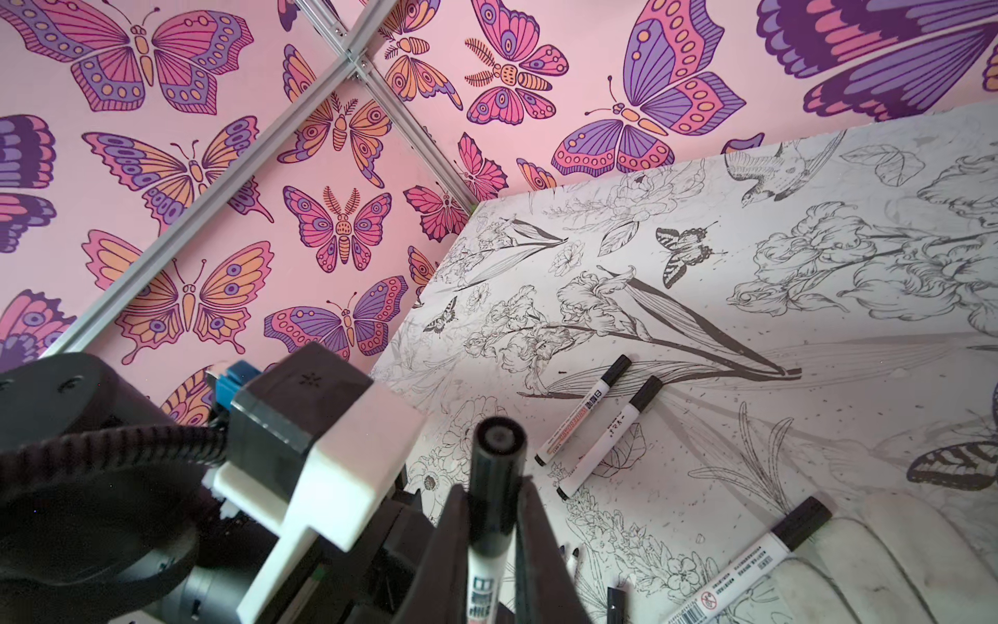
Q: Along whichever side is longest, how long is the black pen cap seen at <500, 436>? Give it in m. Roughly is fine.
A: 0.04 meters.
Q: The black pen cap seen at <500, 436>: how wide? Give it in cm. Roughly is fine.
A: 1 centimeter.
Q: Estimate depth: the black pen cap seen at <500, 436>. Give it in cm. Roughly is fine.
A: 8 centimeters.
